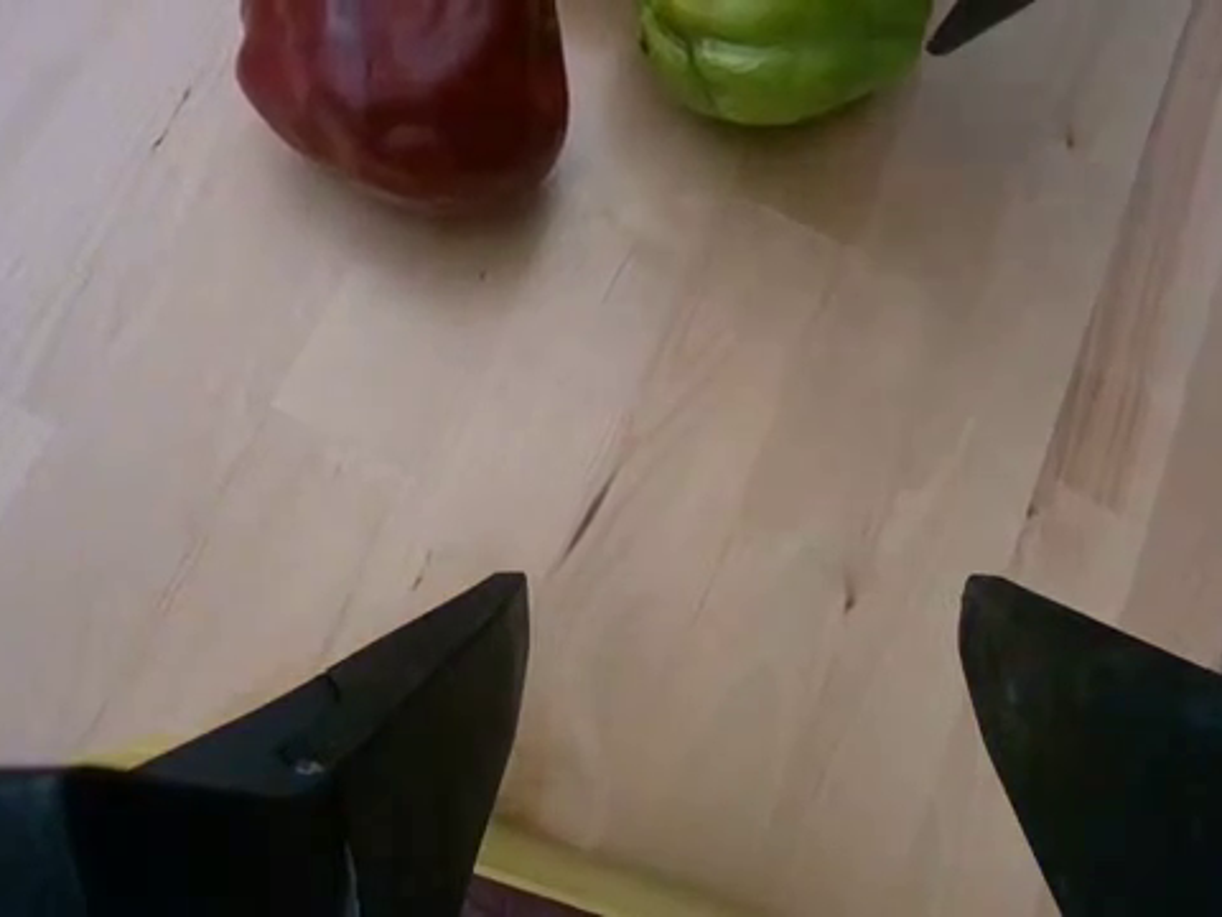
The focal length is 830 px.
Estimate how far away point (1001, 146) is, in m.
0.306
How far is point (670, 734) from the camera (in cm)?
24.9
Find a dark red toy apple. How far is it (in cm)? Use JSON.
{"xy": [411, 90], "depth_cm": 19.4}
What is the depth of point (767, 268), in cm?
27.8
